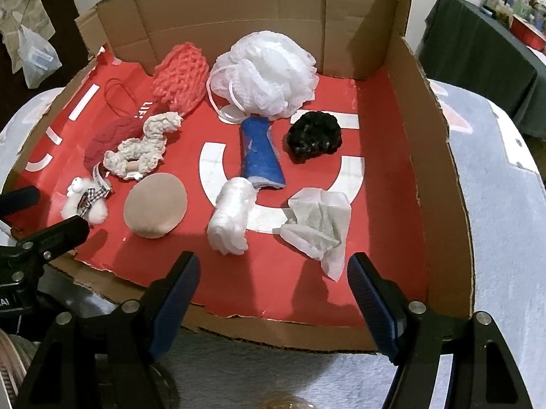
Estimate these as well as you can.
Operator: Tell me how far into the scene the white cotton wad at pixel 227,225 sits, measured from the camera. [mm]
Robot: 144 mm.
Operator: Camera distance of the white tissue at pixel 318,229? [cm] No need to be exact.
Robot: 15 cm.
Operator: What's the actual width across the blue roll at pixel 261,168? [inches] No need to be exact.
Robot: 1 in.
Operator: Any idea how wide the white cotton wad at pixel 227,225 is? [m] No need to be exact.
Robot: 0.02 m.
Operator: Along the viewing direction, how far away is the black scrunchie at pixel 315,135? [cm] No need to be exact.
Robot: 18 cm.
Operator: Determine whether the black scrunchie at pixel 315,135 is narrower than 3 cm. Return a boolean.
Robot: False
